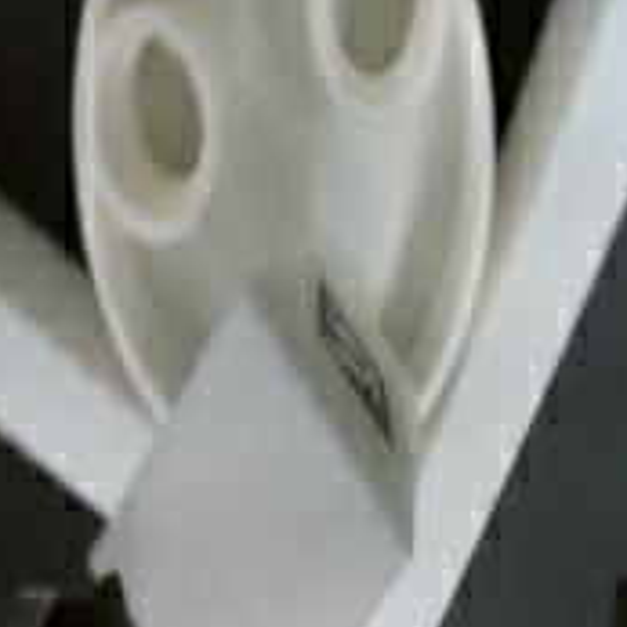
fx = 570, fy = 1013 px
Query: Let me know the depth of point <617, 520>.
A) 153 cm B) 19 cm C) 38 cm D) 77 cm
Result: B
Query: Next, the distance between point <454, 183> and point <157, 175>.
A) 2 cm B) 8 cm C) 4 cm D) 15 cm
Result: B
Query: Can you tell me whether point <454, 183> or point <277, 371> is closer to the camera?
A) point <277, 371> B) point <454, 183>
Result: A
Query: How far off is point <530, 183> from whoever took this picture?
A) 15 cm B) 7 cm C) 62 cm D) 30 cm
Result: A
